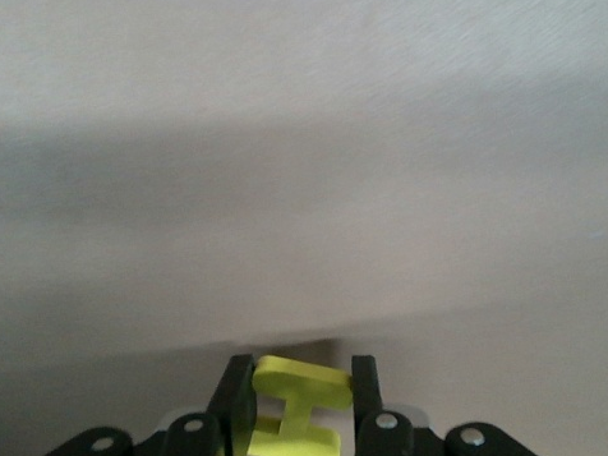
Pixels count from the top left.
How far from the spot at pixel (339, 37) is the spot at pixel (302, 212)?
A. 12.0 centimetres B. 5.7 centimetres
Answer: B
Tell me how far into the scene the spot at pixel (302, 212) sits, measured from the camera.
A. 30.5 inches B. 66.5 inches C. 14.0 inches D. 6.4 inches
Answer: D
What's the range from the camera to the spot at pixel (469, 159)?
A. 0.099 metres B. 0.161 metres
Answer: B
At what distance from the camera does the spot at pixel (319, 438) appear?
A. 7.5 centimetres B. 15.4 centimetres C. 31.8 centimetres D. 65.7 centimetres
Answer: B
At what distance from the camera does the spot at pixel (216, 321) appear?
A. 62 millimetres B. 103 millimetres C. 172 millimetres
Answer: C
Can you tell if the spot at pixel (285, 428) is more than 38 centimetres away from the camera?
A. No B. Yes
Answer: A
